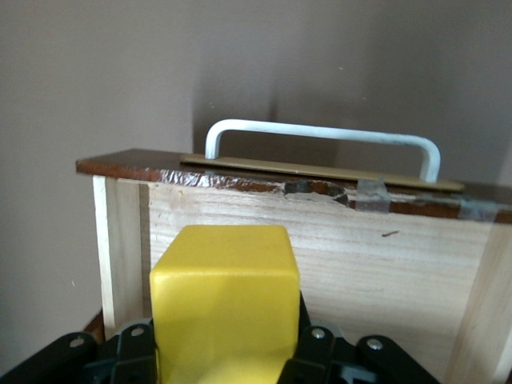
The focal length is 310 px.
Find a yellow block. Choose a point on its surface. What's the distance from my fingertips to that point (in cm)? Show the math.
Where the fingertips would meet: pixel (237, 306), depth ≈ 16.4 cm
Yellow block: pixel (225, 280), depth ≈ 10.2 cm
Forward = object depth − fingertip depth = 10.2 − 16.4 = -6.2 cm
Right of the fingertips ≈ 0.0 cm
Down from the fingertips ≈ -3.1 cm
Distance = √(forward² + right² + down²) = √((-6.2)² + 0.0² + (-3.1)²) = 6.9 cm
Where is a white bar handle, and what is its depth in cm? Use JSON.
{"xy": [430, 164], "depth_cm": 21.7}
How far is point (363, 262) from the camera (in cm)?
27.8
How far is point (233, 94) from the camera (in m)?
0.361
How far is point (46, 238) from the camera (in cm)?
46.2
